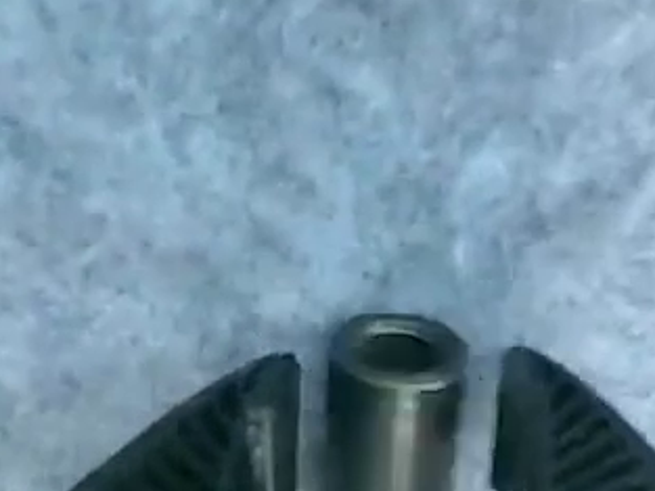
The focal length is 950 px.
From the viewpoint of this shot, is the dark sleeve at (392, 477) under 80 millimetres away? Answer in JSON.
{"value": false}
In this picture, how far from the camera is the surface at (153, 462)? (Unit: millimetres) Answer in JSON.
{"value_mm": 102}
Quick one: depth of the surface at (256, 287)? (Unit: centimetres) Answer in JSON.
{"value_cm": 11.8}
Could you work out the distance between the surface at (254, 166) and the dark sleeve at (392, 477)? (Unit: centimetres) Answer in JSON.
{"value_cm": 3.9}
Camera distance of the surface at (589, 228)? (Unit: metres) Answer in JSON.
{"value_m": 0.115}
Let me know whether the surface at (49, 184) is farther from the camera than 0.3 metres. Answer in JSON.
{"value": false}
